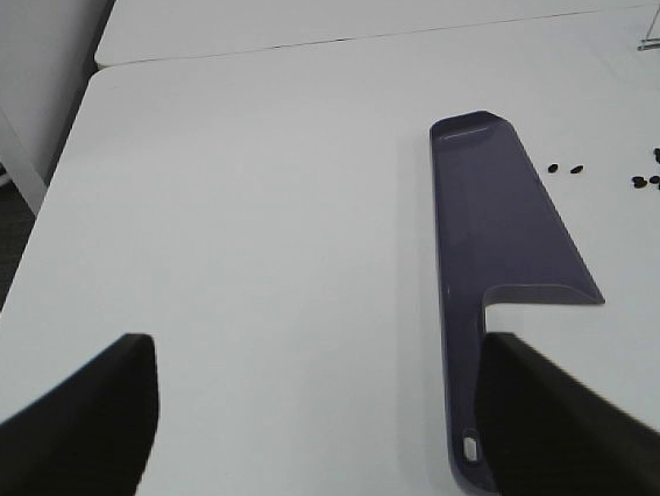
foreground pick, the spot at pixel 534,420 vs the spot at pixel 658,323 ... the spot at pixel 534,420
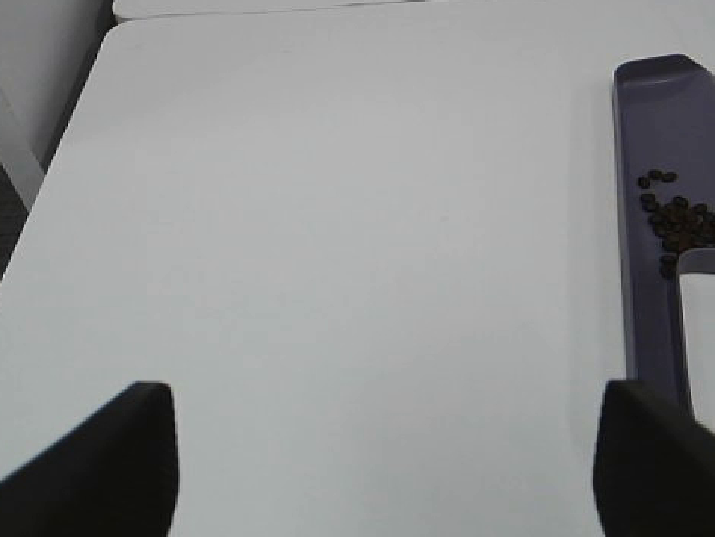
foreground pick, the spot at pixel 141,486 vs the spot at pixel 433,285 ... the spot at pixel 141,486
